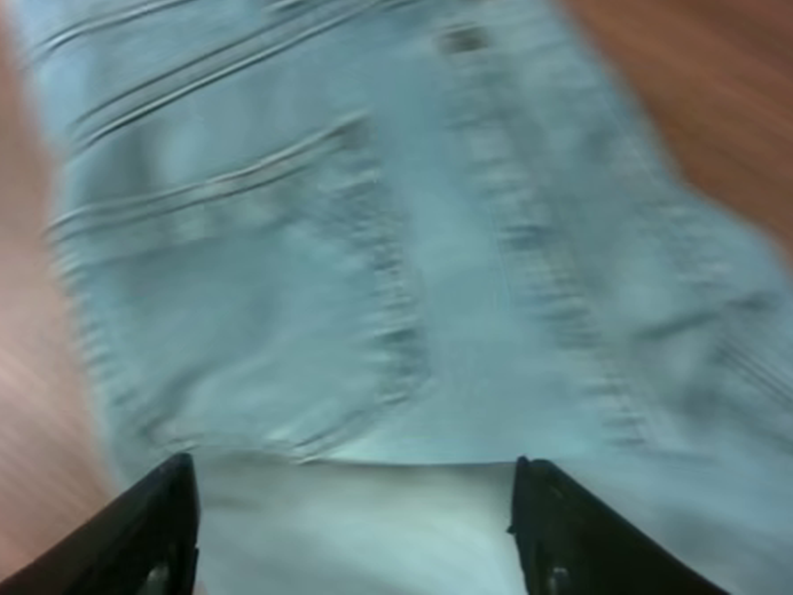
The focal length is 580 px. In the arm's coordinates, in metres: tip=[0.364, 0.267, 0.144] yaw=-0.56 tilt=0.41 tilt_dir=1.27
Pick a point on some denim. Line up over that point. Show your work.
Denim: pixel (412, 285)
Where the gripper would land: (410, 342)
Offset right in the image: about 0.001 m
Offset up in the image: about 0.024 m
Image right, in the arm's axes = (cos(yaw), sin(yaw)) = (cos(-0.56), sin(-0.56)) = (0.847, -0.531)
Image up, in the arm's axes = (-sin(yaw), cos(yaw)) = (0.531, 0.847)
Move = offset right * image right + offset up * image up = 0.001 * (0.847, -0.531) + 0.024 * (0.531, 0.847) = (0.014, 0.020) m
Target = tip + move = (0.364, 0.267) + (0.014, 0.020) = (0.378, 0.287) m
Distance to move = sqrt(0.014^2 + 0.020^2) = 0.024 m
Lined up already (within 0.02 m)? 0.024 >= 0.02, so no
